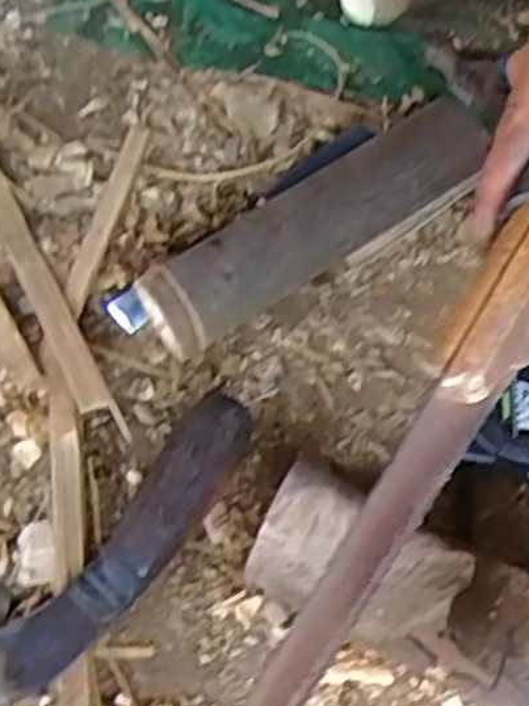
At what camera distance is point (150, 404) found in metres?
0.548

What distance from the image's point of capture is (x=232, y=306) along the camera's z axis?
1.756ft

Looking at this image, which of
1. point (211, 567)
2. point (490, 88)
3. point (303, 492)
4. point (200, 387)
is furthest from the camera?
point (490, 88)

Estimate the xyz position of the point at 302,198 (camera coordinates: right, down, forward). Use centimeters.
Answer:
(2.5, -10.0, 55.2)

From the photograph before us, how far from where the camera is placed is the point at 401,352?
0.566 metres

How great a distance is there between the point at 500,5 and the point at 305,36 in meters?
0.178

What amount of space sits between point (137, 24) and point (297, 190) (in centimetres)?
24.2

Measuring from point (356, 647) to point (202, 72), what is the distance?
1.488 feet

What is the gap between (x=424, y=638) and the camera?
43.0 centimetres

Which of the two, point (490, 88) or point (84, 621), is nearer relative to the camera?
point (84, 621)

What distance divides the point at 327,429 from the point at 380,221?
14.8 centimetres

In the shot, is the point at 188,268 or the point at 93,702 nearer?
the point at 93,702

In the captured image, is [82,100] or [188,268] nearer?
[188,268]

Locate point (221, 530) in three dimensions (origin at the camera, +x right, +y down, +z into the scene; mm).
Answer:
(-25, 106, 502)

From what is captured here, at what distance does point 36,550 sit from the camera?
1.621 ft

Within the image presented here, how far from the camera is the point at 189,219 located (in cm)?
60.6

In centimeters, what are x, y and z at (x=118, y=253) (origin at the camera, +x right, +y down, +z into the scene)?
(-10.0, -6.8, 59.2)

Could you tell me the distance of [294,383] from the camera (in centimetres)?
55.4

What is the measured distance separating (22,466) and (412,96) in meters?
0.402

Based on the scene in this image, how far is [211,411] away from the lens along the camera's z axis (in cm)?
50.5

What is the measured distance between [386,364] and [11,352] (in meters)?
0.243

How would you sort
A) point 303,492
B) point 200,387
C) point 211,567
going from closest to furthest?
point 303,492 < point 211,567 < point 200,387

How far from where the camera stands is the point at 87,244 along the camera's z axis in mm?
594
